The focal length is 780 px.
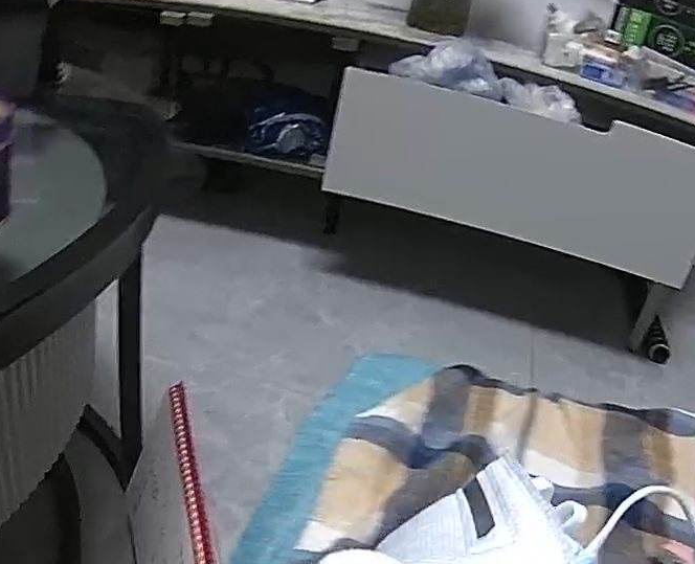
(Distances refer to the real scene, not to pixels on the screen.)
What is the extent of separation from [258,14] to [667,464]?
1055mm

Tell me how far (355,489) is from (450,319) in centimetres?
101.1

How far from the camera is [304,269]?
1390mm

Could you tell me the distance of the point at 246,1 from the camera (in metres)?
1.305

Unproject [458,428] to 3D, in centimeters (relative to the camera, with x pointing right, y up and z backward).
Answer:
(5.7, -7.4, -39.0)

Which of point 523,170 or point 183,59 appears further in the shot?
point 183,59

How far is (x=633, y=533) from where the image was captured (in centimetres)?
35.0

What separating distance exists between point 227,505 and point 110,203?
1.668 ft

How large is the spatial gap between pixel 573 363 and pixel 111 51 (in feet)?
3.322

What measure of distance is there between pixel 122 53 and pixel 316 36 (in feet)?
1.230

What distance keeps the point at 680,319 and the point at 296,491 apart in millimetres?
1363

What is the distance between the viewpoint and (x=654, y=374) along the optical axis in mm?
1306

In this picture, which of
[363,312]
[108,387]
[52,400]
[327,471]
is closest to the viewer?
[327,471]

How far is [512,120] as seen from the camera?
112.8 centimetres

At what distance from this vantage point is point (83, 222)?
0.439 metres

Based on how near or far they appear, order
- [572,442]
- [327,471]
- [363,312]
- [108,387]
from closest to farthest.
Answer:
[327,471] < [572,442] < [108,387] < [363,312]

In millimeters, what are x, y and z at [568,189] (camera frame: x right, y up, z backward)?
(329, 148, -1155)

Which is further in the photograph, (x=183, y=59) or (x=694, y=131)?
(x=183, y=59)

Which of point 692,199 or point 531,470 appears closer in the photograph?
point 531,470

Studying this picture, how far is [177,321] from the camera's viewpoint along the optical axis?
3.917 feet

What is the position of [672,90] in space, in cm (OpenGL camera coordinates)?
(54.1, 35.6, -124.8)

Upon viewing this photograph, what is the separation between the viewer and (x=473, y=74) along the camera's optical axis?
1.142m

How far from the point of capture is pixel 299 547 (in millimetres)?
306
